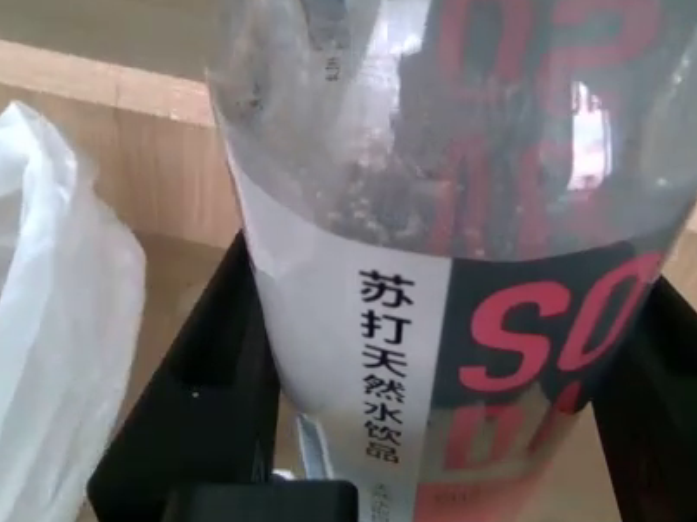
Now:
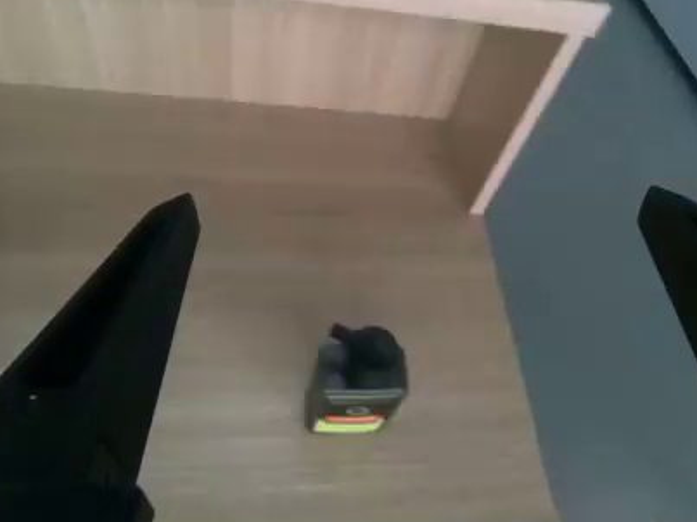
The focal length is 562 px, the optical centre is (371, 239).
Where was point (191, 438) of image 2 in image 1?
out of view
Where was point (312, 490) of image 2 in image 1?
out of view
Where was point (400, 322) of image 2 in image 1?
out of view
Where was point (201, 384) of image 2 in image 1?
out of view
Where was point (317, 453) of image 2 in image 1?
out of view
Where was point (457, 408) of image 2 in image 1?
out of view
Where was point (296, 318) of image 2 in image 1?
out of view
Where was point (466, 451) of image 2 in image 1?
out of view
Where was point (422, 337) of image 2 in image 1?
out of view
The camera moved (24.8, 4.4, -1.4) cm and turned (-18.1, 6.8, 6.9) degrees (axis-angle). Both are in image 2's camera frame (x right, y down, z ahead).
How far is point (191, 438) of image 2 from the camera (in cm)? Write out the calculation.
Same point in image 1: out of view, so can't triangulate
Estimated depth ≈ 43.8 cm
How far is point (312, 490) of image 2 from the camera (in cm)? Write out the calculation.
Same point in image 1: out of view, so can't triangulate
Estimated depth ≈ 44.0 cm
